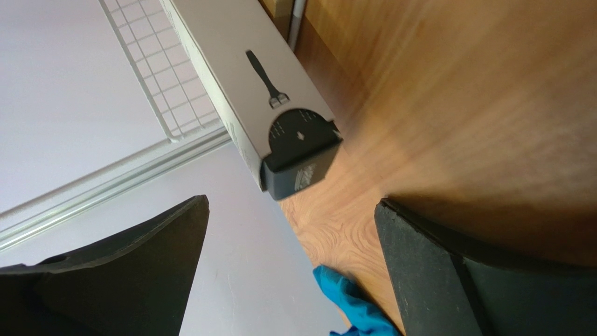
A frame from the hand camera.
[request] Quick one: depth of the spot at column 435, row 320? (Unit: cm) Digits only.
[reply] 9.1
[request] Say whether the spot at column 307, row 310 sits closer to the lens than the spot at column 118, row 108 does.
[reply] No.
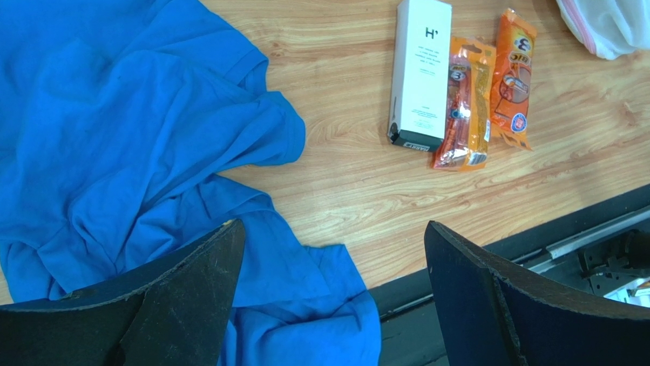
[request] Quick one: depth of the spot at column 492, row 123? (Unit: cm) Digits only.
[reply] 42.1
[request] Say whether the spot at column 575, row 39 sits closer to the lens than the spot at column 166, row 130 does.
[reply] No.
